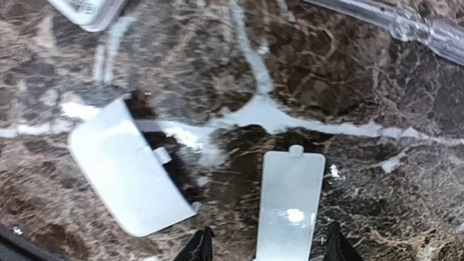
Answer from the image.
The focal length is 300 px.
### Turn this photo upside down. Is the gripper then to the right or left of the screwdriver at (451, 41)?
right

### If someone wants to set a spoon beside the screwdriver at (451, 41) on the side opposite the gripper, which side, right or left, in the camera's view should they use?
right

